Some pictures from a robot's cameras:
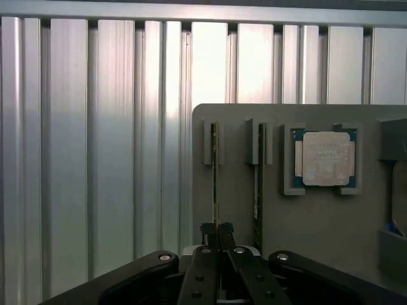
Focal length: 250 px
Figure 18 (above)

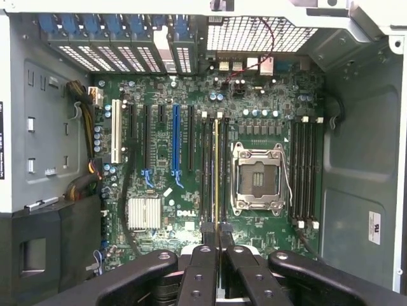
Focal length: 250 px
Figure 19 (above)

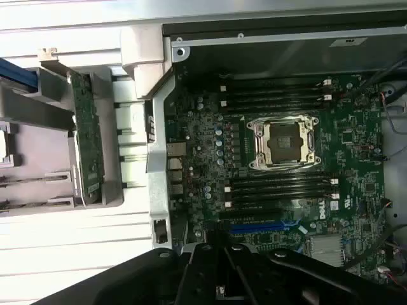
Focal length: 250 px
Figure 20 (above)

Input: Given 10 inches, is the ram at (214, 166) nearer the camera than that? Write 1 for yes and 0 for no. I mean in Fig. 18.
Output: 1
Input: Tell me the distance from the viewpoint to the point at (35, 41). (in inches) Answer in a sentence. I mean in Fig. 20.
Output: Measured from the camera, the point at (35, 41) is 14.5 inches away.
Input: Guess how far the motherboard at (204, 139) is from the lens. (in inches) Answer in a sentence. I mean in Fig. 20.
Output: The camera is separated from the motherboard at (204, 139) by 13.9 inches.
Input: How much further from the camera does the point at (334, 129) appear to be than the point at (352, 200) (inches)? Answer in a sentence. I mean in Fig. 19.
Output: Along the optical axis, the point at (334, 129) is offset behind the point at (352, 200) by 1.8 inches.
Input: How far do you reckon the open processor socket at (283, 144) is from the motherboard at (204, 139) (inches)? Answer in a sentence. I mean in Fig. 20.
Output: In the real scene, the open processor socket at (283, 144) and the motherboard at (204, 139) are separated by 4.4 inches, point to point.
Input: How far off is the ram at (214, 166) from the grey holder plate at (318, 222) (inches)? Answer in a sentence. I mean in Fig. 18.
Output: The grey holder plate at (318, 222) and the ram at (214, 166) sit about 4.1 inches from each other.
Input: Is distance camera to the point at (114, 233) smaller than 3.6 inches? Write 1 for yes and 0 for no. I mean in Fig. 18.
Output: 0
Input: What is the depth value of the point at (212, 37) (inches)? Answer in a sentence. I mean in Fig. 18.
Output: The point at (212, 37) lies at roughly 8.5 inches from the camera.
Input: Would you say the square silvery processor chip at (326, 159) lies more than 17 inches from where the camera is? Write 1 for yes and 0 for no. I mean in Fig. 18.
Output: 0
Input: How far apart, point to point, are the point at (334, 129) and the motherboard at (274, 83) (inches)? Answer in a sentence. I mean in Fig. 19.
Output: In the real scene, the point at (334, 129) and the motherboard at (274, 83) are separated by 4.1 inches, point to point.
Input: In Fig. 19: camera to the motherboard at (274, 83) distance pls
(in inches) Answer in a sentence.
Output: The distance from the camera to the motherboard at (274, 83) is 13.7 inches.
